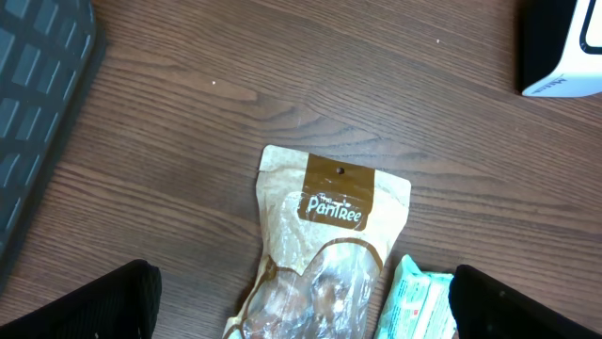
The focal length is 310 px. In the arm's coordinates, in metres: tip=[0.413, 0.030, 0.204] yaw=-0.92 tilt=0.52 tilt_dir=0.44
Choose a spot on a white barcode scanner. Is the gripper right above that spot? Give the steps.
White barcode scanner: pixel (561, 23)
Going straight down, the gripper lands at: (277, 217)
Gap right in the picture: about 0.257 m
Gap up in the picture: about 0.180 m
Picture right, in the arm's axes = (cos(yaw), sin(yaw)) = (cos(-0.92), sin(-0.92)) = (0.606, -0.796)
Picture up, in the arm's axes = (-sin(yaw), cos(yaw)) = (0.796, 0.606)
Move = gap right * picture right + gap up * picture up = 0.257 * (0.606, -0.796) + 0.180 * (0.796, 0.606) = (0.299, -0.095) m
Target = tip + move = (0.413, 0.030) + (0.299, -0.095) = (0.712, -0.065) m
Distance to move = sqrt(0.299^2 + (-0.095)^2) = 0.314 m
Lined up (within 0.02 m)? 0.314 >= 0.02, so no
